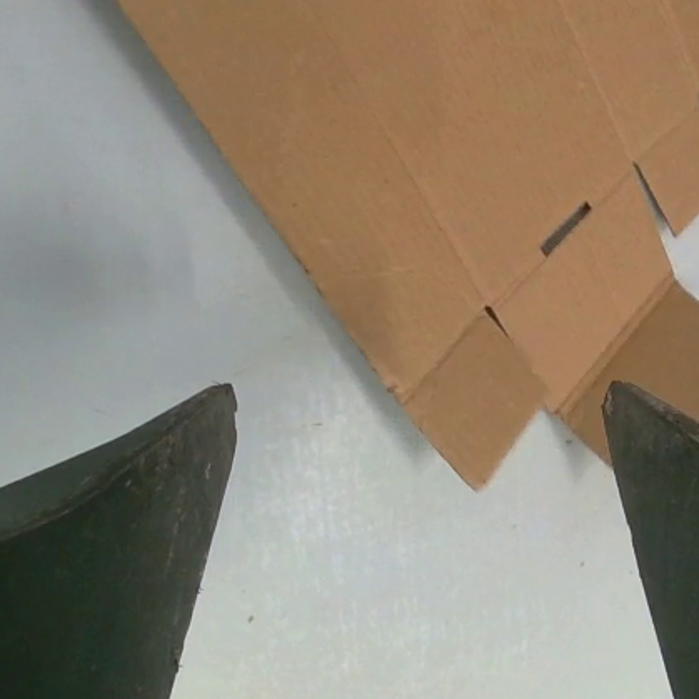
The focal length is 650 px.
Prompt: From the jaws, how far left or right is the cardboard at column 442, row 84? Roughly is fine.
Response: right: 1 cm

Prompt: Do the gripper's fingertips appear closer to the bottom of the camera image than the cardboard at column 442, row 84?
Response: yes

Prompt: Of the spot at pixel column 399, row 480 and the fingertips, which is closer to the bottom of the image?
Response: the spot at pixel column 399, row 480

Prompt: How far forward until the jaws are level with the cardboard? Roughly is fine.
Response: 10 cm

